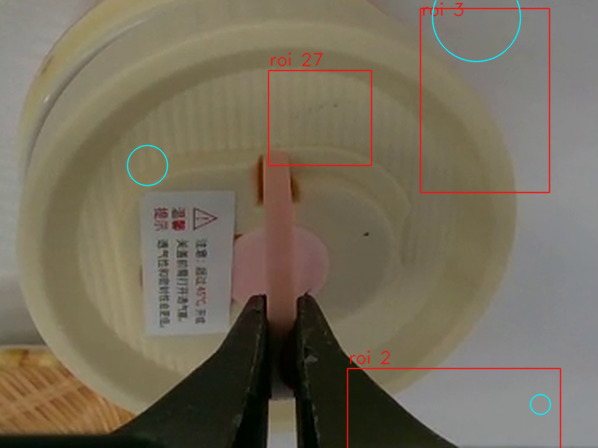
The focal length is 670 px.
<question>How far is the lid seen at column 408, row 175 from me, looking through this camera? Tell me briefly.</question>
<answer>I'd say 14.5 cm.</answer>
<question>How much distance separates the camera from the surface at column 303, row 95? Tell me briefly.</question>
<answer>About 13.6 cm from the camera.</answer>
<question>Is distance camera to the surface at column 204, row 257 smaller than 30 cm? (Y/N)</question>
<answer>Y.</answer>
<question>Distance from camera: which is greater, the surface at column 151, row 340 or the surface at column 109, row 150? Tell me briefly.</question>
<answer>Farther: the surface at column 151, row 340</answer>
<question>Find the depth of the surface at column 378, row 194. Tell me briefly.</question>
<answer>Close to 14.7 cm.</answer>
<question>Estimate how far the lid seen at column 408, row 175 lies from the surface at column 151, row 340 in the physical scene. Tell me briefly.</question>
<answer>approx 7.6 cm</answer>
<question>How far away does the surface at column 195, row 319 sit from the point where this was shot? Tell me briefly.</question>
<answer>Around 16.3 cm.</answer>
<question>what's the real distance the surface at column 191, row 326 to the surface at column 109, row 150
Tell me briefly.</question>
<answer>Close to 4.9 cm.</answer>
